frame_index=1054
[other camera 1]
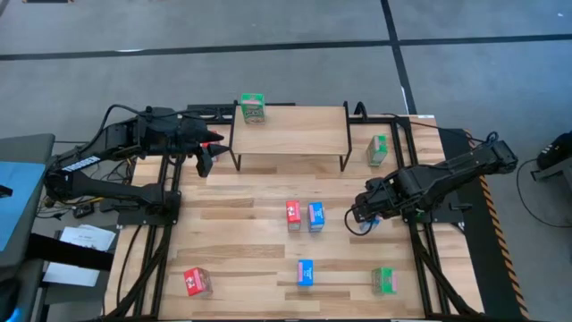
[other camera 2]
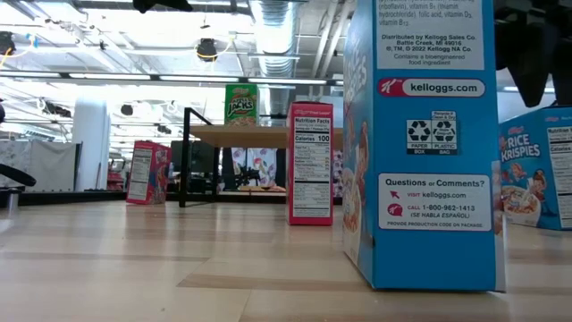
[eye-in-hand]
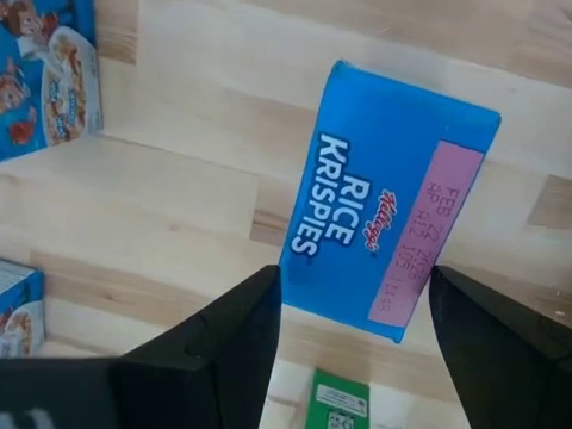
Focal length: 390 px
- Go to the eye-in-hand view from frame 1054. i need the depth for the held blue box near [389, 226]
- Around 10.0 centimeters
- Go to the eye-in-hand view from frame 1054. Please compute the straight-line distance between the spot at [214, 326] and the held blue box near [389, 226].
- Around 5.3 centimeters
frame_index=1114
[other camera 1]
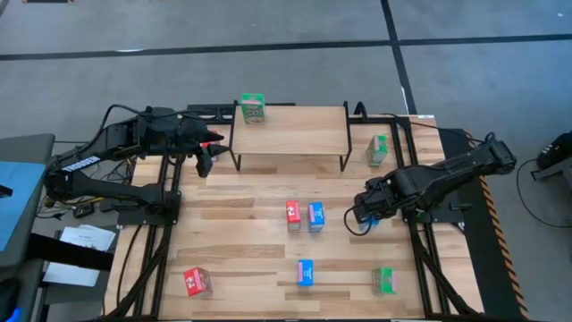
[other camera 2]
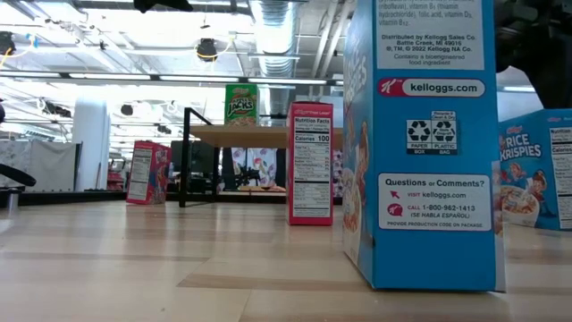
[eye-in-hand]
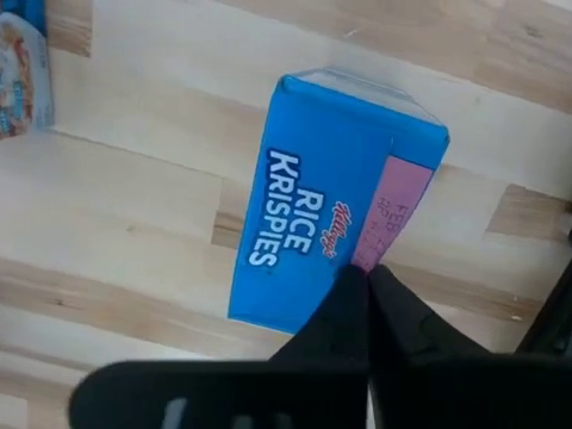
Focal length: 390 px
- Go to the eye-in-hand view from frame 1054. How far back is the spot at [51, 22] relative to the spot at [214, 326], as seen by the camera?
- Around 12.1 centimeters
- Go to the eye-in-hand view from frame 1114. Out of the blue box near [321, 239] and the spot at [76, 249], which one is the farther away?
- The spot at [76, 249]
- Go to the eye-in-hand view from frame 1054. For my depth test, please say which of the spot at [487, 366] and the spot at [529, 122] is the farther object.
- The spot at [529, 122]
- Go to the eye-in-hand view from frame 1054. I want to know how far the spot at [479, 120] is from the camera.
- Around 8.8 centimeters
